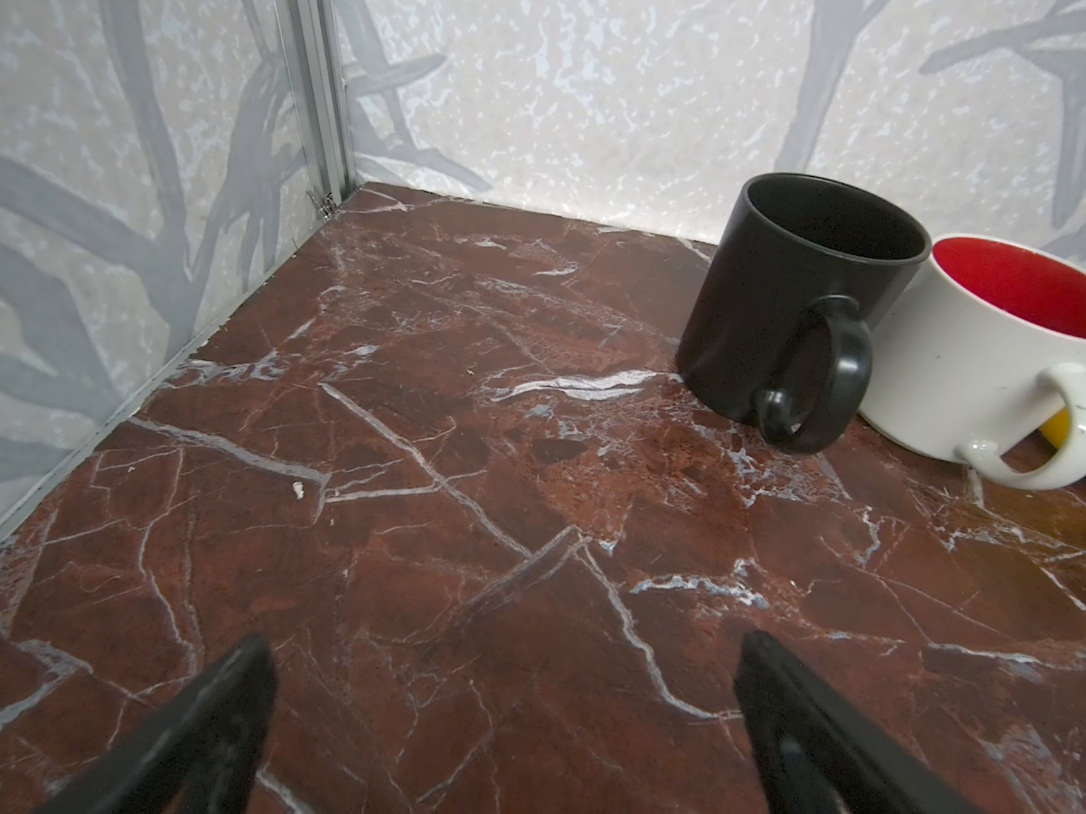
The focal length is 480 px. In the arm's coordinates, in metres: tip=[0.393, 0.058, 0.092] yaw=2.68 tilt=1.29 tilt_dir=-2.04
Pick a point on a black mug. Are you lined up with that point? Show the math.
Black mug: pixel (793, 297)
Spot straight below the gripper: (487, 768)
Error right in the picture ~ 0.128 m
Error up in the picture ~ 0.144 m
Picture right, in the arm's axes = (cos(yaw), sin(yaw)) = (cos(2.68), sin(2.68)) = (-0.895, 0.445)
Picture up, in the arm's axes = (-sin(yaw), cos(yaw)) = (-0.445, -0.895)
Move = error right * picture right + error up * picture up = 0.128 * (-0.895, 0.445) + 0.144 * (-0.445, -0.895) = (-0.179, -0.072) m
New position = tip + move = (0.393, 0.058) + (-0.179, -0.072) = (0.214, -0.014) m
Distance to move = sqrt((-0.179)**2 + (-0.072)**2) = 0.193 m
Lined up (within 0.02 m)? 0.193 >= 0.02, so no
